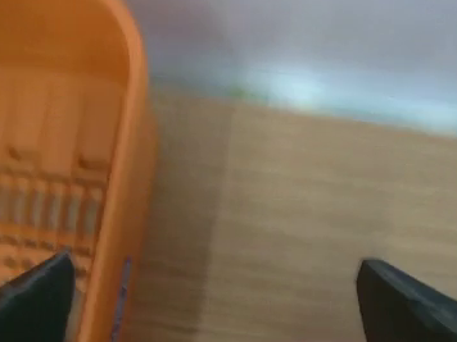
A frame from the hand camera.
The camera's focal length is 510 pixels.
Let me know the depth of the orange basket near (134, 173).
293 mm.
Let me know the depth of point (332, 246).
435 mm.
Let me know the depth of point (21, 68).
435 mm.
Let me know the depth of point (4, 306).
99 mm.
